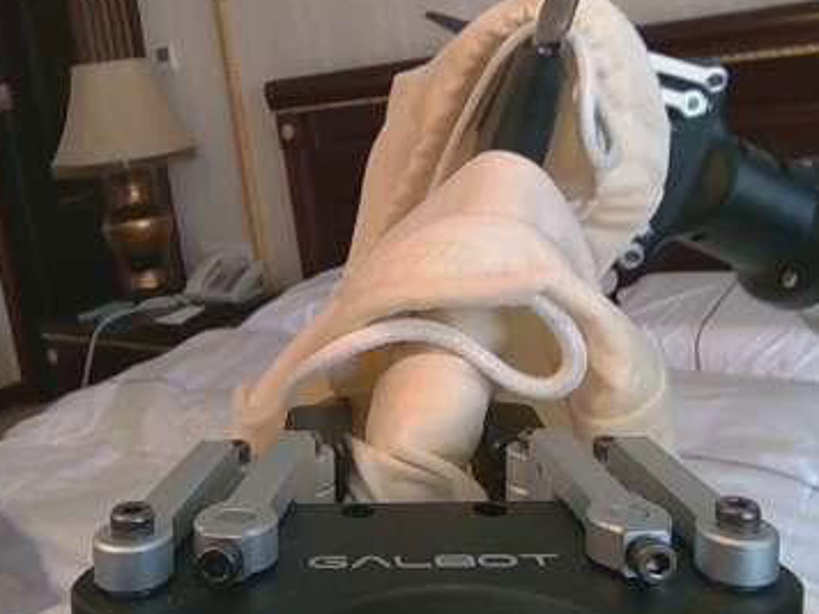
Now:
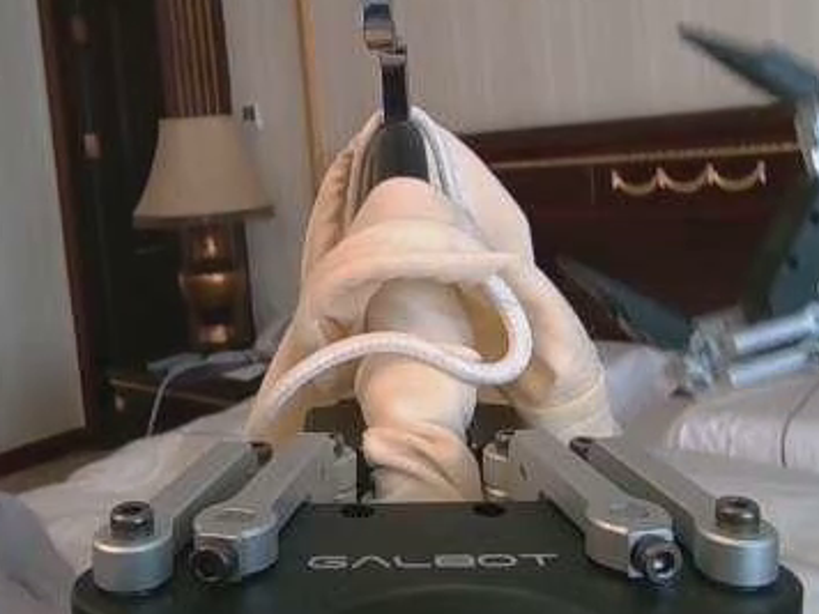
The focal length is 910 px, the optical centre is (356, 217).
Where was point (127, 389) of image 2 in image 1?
[59, 342]
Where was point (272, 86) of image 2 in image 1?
[184, 26]
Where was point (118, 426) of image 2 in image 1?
[52, 379]
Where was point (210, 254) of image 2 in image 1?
[134, 200]
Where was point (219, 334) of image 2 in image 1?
[149, 280]
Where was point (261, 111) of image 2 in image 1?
[175, 52]
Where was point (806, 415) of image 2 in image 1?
[716, 321]
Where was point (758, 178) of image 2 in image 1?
hidden
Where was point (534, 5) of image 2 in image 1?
out of view
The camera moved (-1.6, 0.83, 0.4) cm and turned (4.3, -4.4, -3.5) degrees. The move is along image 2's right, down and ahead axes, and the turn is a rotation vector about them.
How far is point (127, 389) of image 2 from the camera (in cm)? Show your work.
Same point in image 1: (59, 342)
Lens distortion: small
Without the rotation = (59, 342) rotated by (-4.3, 4.4, 3.5) degrees = (122, 393)
Parallax in x = 122 - 127 = -5 px, too small to triangulate
Estimated depth ≈ 262.0 cm
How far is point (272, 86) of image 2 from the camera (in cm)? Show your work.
Same point in image 1: (184, 26)
Lens distortion: small
Without the rotation = (184, 26) rotated by (-4.3, 4.4, 3.5) degrees = (267, 90)
Parallax in x = 267 - 272 = -5 px, too small to triangulate
Estimated depth ≈ 288.3 cm
